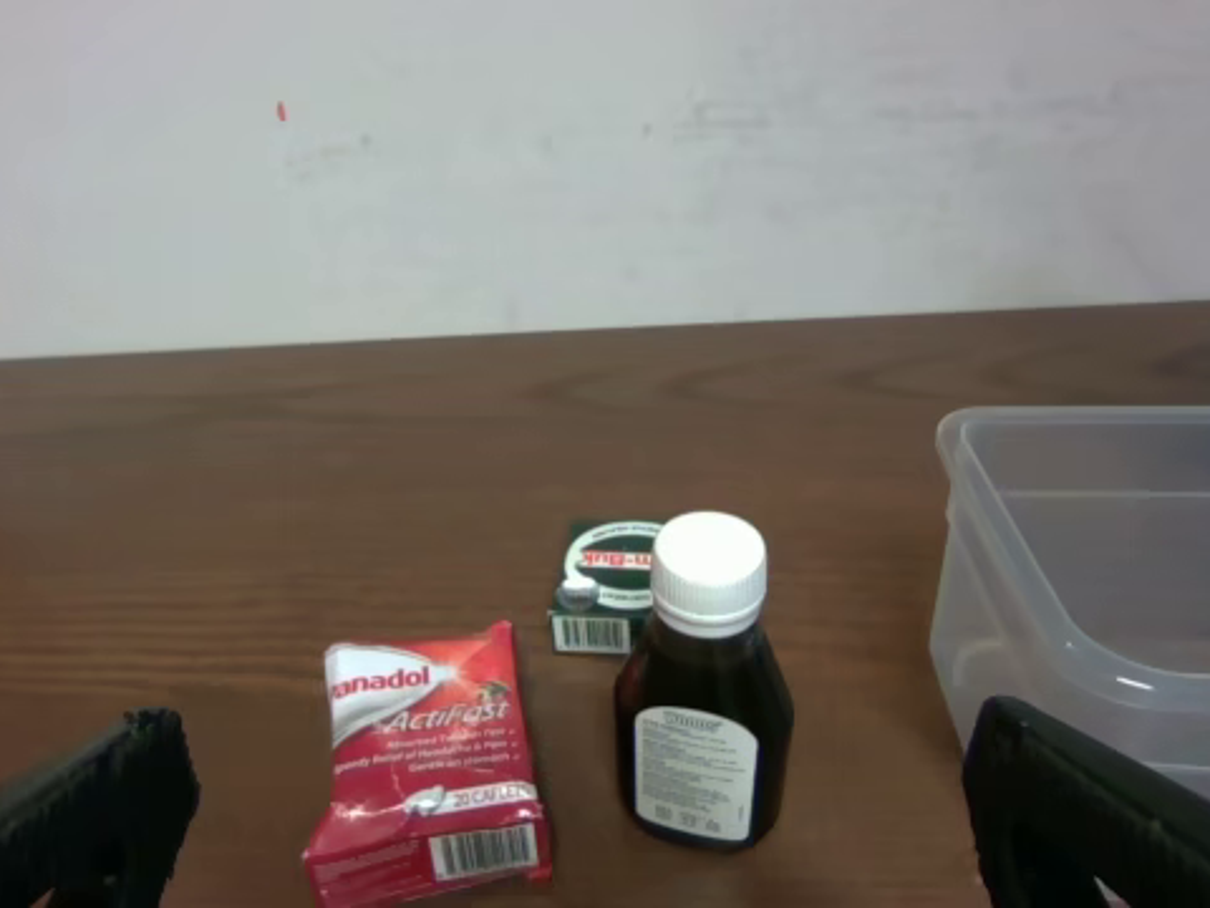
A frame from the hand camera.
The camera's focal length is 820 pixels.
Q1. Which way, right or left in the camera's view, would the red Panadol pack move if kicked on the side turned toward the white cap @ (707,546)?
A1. Left.

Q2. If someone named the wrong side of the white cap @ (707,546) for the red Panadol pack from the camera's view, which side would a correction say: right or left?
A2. Left.

